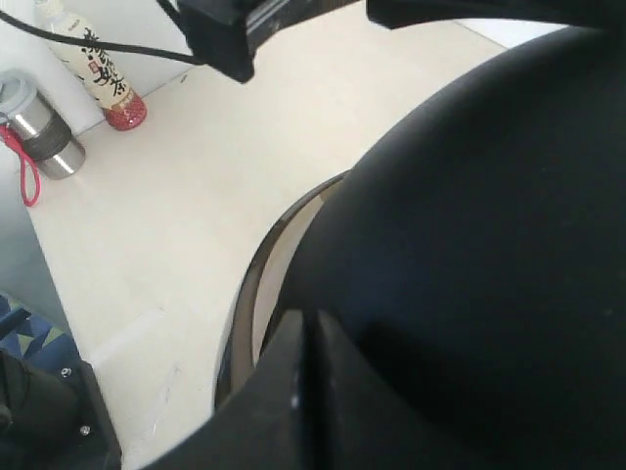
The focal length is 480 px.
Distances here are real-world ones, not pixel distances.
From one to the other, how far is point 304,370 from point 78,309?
625 mm

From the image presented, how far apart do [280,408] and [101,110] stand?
3.027 ft

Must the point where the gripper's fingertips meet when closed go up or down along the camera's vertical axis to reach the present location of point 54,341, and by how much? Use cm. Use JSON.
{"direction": "down", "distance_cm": 33.4}

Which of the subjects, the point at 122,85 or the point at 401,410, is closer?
the point at 401,410

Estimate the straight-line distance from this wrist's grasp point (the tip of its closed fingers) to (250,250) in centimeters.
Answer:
51.8

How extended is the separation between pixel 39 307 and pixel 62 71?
527 millimetres

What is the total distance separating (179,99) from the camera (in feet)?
2.914

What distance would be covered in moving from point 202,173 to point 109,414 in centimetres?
35.9

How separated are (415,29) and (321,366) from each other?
87.8cm

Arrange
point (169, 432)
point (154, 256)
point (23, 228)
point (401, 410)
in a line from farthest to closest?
point (23, 228), point (154, 256), point (169, 432), point (401, 410)

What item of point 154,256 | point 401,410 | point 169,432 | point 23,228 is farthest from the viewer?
point 23,228

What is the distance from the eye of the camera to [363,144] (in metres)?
0.714

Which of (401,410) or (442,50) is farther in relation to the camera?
(442,50)

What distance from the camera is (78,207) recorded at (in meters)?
0.757

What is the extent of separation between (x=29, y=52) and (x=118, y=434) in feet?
1.986

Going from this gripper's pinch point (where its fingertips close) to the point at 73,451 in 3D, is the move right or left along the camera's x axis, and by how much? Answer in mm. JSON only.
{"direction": "left", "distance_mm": 232}

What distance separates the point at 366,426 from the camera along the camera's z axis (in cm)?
7.0

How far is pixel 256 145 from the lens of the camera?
76.2 centimetres

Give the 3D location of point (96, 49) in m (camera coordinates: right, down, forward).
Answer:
(-0.349, -0.268, 0.788)

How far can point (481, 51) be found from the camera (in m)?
0.793

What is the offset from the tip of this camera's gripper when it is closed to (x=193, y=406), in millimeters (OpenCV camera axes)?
(-125, 172, 395)

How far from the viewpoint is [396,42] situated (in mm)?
860

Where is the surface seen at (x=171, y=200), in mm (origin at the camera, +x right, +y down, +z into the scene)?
(-210, -22, 725)

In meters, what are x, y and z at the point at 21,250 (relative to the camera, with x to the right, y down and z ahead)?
(-0.564, 0.069, 0.944)

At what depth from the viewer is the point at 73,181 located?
800 millimetres

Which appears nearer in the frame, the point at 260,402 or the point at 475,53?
the point at 260,402

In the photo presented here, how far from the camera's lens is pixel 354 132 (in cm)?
73.3
